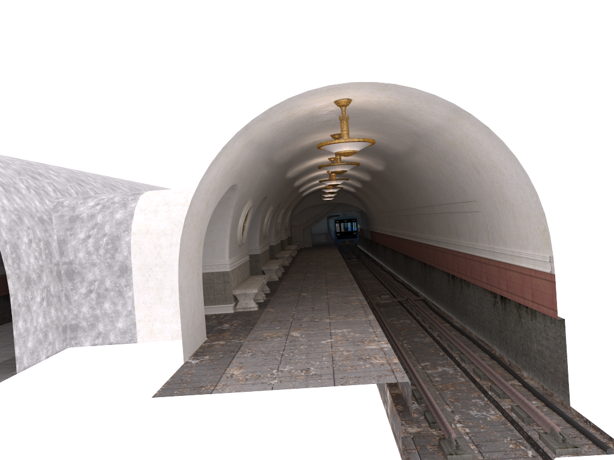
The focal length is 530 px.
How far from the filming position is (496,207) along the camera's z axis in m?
9.82

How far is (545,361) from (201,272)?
6009 mm

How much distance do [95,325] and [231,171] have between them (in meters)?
3.77

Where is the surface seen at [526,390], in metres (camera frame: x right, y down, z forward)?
(3.59, 2.64, 8.71)

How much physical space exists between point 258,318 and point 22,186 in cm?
524

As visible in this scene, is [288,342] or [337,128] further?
[337,128]

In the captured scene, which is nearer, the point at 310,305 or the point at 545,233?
the point at 545,233

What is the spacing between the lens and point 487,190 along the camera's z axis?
992 cm

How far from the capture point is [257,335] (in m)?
9.61

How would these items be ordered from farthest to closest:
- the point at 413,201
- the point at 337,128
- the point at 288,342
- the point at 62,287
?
the point at 413,201
the point at 337,128
the point at 62,287
the point at 288,342

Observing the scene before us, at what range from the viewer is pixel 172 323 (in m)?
9.68

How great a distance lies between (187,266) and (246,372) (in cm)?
216

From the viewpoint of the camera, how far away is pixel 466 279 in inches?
503

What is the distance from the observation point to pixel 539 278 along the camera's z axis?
27.7 feet

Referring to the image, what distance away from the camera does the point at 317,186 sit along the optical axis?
31218mm

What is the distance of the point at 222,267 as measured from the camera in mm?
12339

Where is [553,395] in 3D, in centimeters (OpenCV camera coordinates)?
(384, 257, 827)

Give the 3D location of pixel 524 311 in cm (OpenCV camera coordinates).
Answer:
(386, 145, 942)

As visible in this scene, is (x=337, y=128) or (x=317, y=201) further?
(x=317, y=201)

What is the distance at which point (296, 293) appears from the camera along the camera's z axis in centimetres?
1487

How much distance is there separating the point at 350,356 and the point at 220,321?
4275mm

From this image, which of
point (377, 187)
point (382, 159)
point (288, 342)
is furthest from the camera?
point (377, 187)

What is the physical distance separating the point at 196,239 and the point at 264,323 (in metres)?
2.64
